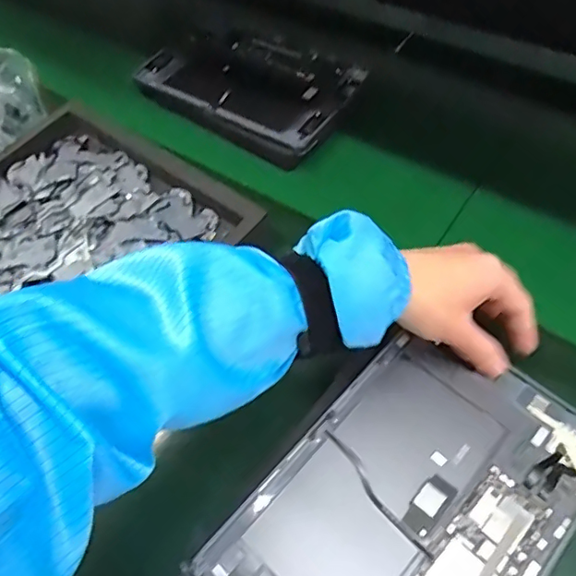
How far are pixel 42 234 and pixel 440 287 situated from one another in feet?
1.23

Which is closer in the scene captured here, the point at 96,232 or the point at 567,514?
the point at 567,514

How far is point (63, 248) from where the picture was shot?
0.49 meters

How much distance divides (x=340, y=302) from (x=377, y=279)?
2.6 centimetres

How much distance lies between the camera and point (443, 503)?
352 millimetres

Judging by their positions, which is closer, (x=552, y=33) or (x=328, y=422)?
(x=328, y=422)

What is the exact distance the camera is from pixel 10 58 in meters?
0.58

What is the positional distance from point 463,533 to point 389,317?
148 millimetres

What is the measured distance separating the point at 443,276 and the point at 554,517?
0.17 meters

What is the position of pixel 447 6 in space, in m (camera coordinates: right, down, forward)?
(0.175, -0.310, 0.581)

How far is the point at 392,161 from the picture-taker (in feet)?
1.94

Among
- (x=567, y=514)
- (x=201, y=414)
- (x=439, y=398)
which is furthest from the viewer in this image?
(x=439, y=398)

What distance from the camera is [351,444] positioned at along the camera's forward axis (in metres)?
0.38

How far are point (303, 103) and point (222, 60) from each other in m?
0.13

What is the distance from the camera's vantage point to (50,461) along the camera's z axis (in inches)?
10.23

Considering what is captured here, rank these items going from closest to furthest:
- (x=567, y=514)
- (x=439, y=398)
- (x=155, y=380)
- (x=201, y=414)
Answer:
(x=155, y=380)
(x=201, y=414)
(x=567, y=514)
(x=439, y=398)

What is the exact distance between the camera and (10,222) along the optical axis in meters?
0.51

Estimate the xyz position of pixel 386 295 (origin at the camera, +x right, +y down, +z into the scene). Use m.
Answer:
(0.059, 0.005, 0.318)

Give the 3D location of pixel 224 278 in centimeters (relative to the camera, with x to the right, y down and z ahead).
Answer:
(-3.7, -0.6, 30.6)

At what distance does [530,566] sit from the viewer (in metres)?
0.33

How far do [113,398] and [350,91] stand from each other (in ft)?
1.57

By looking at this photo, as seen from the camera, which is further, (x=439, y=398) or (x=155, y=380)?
(x=439, y=398)

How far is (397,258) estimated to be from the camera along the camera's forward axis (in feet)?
1.08
